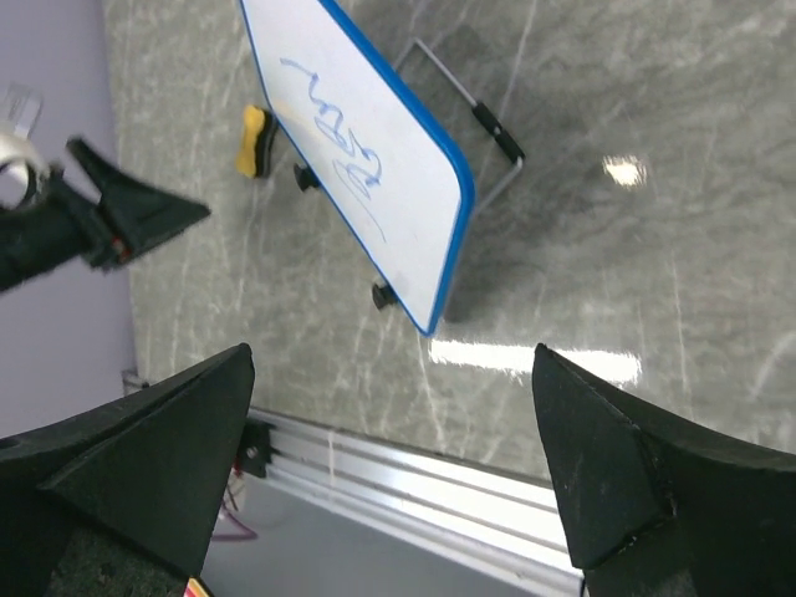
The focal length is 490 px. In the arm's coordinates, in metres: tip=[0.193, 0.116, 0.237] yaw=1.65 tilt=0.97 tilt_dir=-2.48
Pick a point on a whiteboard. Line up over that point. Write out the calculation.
Whiteboard: at (396, 177)
Spot straight below the gripper: (621, 292)
Gap right in the picture ≈ -0.094 m
Gap up in the picture ≈ 0.071 m
Picture right, in the arm's axes = (cos(yaw), sin(yaw)) = (cos(1.65), sin(1.65)) = (-0.079, 0.997)
Picture up, in the arm's axes = (-sin(yaw), cos(yaw)) = (-0.997, -0.079)
Move = gap right × picture right + gap up × picture up = -0.094 × (-0.079, 0.997) + 0.071 × (-0.997, -0.079) = (-0.063, -0.099) m
New position = tip + move = (0.193, 0.116) + (-0.063, -0.099) = (0.130, 0.017) m
Distance to move = √((-0.063)² + (-0.099)²) = 0.117 m
Already lined up (within 0.02 m)? 0.117 ≥ 0.02, so no
